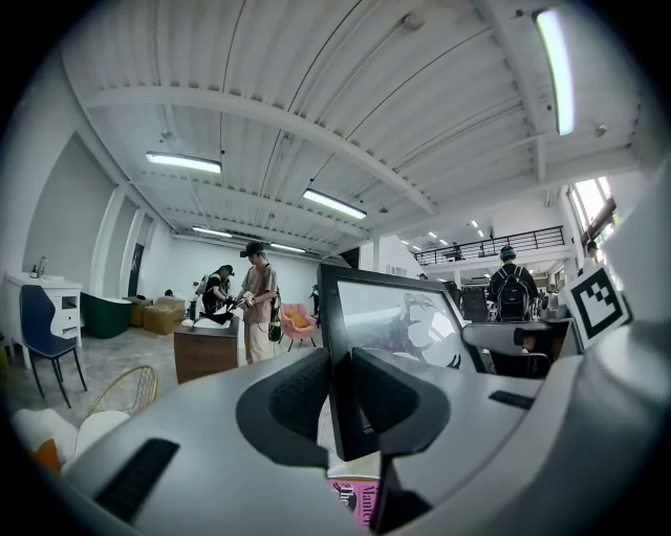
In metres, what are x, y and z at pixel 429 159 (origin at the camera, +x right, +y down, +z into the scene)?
(1.194, -1.415, 1.611)

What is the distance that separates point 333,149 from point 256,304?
1.87m

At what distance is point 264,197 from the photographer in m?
2.79

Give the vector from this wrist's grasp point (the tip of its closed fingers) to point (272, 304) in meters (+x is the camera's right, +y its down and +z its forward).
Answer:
(-0.747, 0.347, 1.618)

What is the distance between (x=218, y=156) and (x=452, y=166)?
3.26 meters

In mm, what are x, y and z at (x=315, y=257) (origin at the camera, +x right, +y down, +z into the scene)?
(-738, -441, 5472)

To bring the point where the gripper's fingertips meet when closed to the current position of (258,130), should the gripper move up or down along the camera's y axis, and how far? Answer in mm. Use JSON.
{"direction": "up", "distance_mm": 1682}

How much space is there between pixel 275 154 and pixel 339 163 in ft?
2.88

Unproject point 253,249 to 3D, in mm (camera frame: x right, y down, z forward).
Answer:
(-909, -219, 1609)

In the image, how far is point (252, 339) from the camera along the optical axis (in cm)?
150.9

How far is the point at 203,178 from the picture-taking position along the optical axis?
2081mm

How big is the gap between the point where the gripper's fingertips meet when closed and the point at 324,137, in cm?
192.6

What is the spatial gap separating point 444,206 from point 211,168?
11.893 feet

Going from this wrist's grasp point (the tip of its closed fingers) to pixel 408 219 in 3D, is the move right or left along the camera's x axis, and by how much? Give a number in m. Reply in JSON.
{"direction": "right", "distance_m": 1.487}

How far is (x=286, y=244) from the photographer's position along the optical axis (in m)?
4.85

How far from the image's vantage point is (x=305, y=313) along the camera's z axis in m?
3.29

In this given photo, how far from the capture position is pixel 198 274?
3.95m

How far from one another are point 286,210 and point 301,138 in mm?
1721

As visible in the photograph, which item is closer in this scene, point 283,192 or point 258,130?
point 258,130

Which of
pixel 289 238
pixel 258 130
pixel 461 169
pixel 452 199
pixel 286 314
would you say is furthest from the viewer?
pixel 289 238

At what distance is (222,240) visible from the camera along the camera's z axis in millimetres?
4245

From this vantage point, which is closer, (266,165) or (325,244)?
(266,165)

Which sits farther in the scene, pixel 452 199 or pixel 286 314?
pixel 286 314

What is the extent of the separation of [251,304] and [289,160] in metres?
1.92

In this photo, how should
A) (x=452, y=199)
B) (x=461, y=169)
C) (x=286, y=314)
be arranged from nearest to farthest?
(x=461, y=169)
(x=452, y=199)
(x=286, y=314)

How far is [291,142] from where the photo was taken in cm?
159.6

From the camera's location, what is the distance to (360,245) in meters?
4.41
